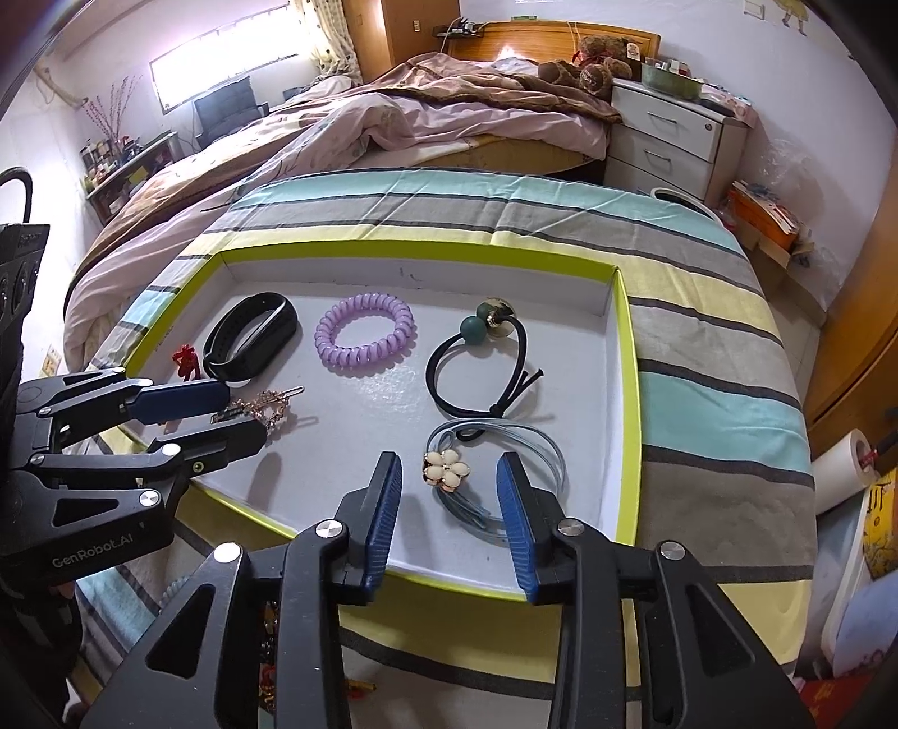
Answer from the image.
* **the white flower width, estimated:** 1.7 cm.
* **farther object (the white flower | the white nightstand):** The white nightstand.
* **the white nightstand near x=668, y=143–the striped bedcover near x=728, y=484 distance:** 111.1 cm.
